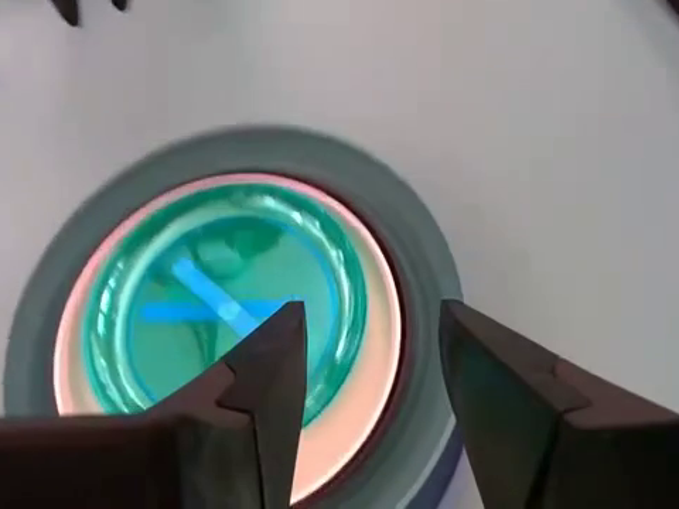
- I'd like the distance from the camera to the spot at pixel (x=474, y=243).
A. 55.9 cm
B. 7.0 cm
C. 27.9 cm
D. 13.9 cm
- C. 27.9 cm
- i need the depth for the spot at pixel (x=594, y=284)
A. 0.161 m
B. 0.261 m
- B. 0.261 m
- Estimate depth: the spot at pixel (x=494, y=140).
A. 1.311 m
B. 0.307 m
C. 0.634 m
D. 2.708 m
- B. 0.307 m
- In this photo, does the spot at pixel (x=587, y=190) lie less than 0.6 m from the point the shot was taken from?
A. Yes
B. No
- A. Yes
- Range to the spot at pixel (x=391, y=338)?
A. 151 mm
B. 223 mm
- B. 223 mm
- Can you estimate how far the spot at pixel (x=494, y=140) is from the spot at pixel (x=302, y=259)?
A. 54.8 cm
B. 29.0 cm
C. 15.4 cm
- C. 15.4 cm
